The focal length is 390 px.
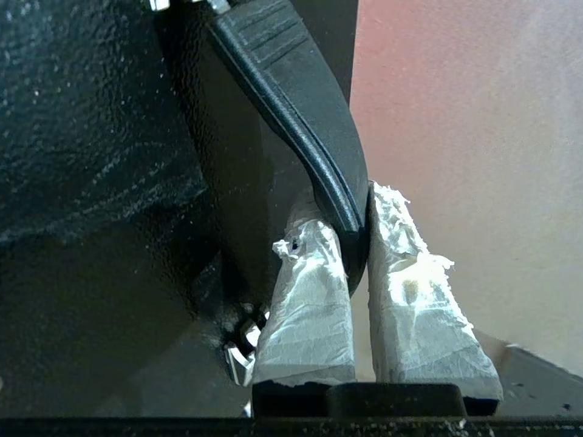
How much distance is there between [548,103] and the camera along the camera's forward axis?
31.0 cm

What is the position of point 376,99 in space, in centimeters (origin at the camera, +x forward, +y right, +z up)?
(37.9, 8.3, 11.7)

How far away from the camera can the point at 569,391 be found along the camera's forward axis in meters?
0.38

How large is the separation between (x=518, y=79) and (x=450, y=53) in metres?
0.06

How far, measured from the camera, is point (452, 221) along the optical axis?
0.38 metres

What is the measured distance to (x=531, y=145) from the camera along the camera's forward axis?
326 millimetres

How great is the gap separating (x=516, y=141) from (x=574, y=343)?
0.687 ft

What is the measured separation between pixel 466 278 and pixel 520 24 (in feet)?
0.79

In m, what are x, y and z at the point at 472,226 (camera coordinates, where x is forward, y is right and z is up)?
(0.375, 0.179, -0.008)

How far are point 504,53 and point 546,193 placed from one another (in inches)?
5.04

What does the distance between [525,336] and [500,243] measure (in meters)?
0.11

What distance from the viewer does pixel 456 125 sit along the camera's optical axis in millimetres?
349

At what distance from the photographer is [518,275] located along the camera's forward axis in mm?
369

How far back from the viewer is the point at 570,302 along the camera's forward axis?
352 millimetres

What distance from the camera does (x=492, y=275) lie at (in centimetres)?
38.3

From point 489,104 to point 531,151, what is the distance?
0.184 ft

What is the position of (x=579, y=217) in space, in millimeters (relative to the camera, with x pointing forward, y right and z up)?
(327, 255, 1)

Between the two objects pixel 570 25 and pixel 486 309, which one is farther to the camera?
pixel 486 309

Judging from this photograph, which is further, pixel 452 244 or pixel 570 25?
pixel 452 244

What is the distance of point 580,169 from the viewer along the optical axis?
0.31 m
